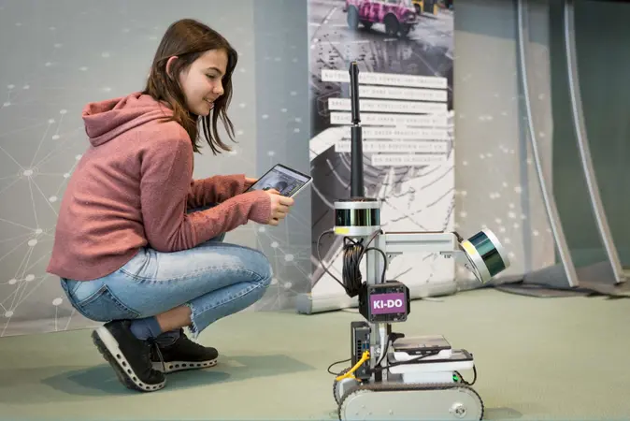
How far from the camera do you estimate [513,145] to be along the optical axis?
386 centimetres

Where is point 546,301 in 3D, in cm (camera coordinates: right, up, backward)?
(106, -42, -326)

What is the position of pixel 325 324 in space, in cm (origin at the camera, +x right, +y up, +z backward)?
(4, -45, -278)

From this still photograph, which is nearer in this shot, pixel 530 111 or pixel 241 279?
pixel 241 279

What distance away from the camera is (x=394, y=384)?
1523 mm

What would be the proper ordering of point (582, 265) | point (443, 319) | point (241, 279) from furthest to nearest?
point (582, 265), point (443, 319), point (241, 279)

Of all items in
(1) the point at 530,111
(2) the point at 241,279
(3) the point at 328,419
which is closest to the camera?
(3) the point at 328,419

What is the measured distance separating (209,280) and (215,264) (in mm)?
44

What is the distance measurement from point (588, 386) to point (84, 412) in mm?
1271

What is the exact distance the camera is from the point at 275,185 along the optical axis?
206cm

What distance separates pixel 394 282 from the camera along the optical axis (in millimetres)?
1576

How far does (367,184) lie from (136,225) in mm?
1615

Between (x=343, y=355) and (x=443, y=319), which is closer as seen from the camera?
(x=343, y=355)

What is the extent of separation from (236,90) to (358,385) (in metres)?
1.83

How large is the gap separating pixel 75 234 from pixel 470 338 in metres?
1.39

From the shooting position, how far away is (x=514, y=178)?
386 cm

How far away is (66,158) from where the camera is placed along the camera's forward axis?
2754mm

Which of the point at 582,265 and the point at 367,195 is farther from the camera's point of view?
the point at 582,265

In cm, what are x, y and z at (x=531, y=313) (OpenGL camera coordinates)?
(90, -43, -295)

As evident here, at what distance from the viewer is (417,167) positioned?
11.1 feet

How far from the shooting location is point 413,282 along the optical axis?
337cm

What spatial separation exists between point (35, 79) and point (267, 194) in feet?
4.28

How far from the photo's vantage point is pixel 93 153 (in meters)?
1.87
